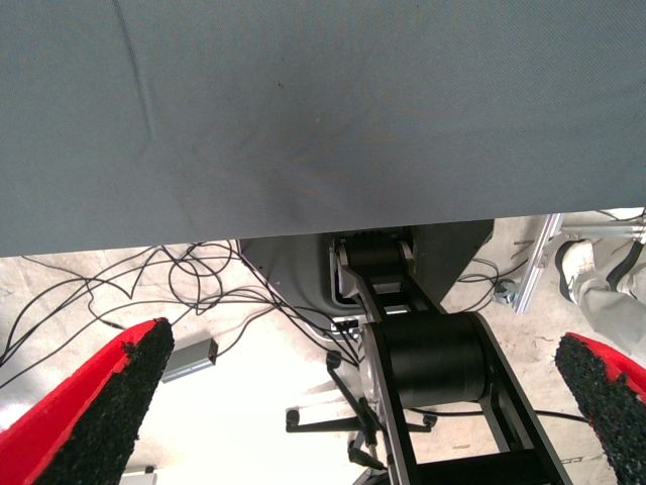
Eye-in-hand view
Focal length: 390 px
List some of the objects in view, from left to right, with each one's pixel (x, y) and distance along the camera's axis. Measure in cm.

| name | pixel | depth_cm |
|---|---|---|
| grey metal box | [188, 360] | 134.7 |
| silver metal frame | [553, 233] | 118.5 |
| white shoe | [573, 260] | 123.4 |

